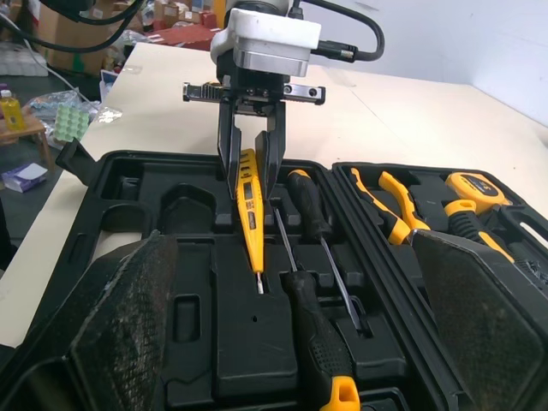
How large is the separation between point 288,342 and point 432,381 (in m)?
0.07

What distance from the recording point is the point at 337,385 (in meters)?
0.15

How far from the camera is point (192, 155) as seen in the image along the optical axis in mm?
289

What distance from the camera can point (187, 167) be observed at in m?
0.28

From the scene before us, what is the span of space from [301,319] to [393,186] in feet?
0.58

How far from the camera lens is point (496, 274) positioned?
0.07 metres

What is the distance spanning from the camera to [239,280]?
199mm

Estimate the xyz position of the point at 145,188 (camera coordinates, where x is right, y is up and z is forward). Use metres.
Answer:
(-0.099, 0.012, 0.252)

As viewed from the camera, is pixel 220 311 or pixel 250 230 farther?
pixel 250 230

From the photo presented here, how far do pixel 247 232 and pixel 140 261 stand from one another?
6.00 inches

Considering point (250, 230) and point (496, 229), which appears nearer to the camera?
point (250, 230)

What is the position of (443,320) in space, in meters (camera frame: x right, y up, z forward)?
(0.041, -0.029, 0.083)

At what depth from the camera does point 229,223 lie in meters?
0.24

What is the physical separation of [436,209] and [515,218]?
0.267 feet

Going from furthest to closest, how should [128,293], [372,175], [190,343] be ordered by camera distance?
[372,175]
[190,343]
[128,293]

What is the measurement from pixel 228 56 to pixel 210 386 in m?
0.20

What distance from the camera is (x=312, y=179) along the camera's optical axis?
1.016 ft

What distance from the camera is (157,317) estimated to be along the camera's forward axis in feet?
0.26

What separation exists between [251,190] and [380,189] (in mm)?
144

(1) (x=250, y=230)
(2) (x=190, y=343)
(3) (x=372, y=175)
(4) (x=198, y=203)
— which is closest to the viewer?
(2) (x=190, y=343)

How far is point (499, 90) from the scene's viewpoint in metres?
0.74

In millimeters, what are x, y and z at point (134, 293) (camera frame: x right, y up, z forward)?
(-28, -18, 67)
